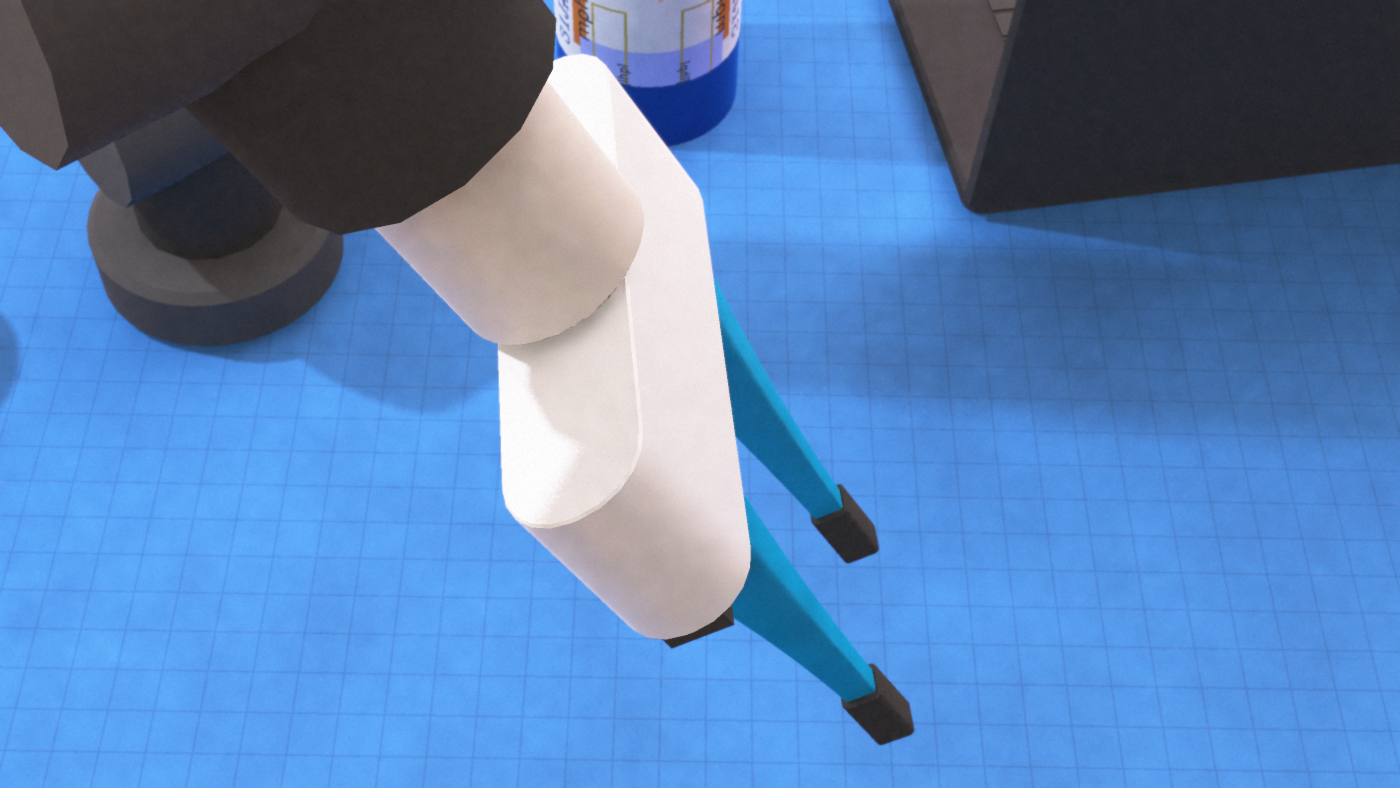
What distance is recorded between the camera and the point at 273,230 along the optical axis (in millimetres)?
818

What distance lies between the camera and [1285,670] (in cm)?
73.6

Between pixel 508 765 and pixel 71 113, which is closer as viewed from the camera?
pixel 71 113

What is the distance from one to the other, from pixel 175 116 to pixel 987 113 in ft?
1.125

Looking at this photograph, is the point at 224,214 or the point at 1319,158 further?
the point at 1319,158

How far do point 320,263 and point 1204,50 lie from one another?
0.392 metres

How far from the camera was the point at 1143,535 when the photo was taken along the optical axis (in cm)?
77.3

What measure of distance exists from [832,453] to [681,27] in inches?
8.15

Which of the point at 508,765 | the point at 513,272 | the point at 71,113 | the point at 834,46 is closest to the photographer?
the point at 71,113

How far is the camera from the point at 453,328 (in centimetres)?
83.2

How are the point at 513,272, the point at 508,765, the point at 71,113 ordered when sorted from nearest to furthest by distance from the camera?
the point at 71,113 → the point at 513,272 → the point at 508,765

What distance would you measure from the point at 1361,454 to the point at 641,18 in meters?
0.365

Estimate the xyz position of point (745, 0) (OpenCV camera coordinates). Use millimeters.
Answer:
(23, -203, 969)

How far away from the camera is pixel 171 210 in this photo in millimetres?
783

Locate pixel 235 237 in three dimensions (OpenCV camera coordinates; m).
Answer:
(-0.198, -0.067, 0.803)

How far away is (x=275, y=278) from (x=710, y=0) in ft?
0.751

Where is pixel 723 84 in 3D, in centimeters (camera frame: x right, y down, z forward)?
(1.1, -14.7, 89.6)

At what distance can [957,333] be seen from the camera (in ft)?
2.744

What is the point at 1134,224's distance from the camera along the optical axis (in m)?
0.879

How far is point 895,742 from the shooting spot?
2.340 ft

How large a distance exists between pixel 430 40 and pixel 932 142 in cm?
61.3

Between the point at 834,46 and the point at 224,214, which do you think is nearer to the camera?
the point at 224,214

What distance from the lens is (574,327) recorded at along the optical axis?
0.382 meters
